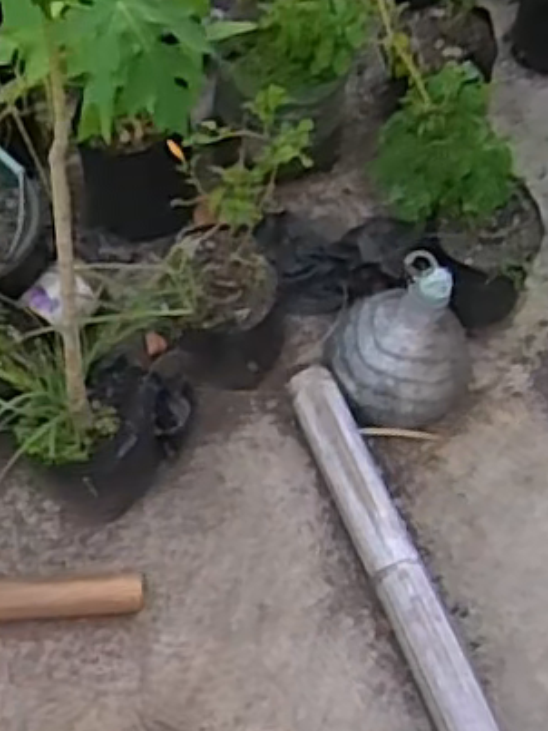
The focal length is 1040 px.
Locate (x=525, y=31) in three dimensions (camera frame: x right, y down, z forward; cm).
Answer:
(47.4, -62.4, 207.4)

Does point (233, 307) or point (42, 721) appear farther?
point (233, 307)

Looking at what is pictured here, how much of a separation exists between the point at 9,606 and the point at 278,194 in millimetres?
897

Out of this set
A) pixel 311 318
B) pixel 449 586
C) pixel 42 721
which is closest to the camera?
pixel 42 721

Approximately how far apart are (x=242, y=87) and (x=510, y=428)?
74.5 cm

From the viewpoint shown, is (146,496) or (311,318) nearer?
(146,496)

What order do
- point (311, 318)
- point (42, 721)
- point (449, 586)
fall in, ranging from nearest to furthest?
point (42, 721) < point (449, 586) < point (311, 318)

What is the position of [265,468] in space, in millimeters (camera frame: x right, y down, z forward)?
(-13, 166, 1649)

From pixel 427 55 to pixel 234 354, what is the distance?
2.328 feet

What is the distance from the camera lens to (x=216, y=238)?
63.45 inches

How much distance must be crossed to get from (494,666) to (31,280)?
36.17 inches

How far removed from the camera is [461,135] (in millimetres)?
1583

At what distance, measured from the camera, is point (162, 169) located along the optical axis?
1852 millimetres

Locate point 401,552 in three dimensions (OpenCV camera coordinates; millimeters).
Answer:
(186, 271, 1487)

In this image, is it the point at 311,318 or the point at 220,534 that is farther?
the point at 311,318

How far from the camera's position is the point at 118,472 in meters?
1.575

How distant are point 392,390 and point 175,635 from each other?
50.5cm

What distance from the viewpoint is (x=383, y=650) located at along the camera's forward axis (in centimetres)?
147.8

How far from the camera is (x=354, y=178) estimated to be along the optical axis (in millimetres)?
1922

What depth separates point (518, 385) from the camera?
5.711 ft

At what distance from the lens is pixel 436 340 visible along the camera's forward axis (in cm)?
161.2

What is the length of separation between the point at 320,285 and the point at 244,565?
51.2cm

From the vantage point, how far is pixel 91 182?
1831 mm
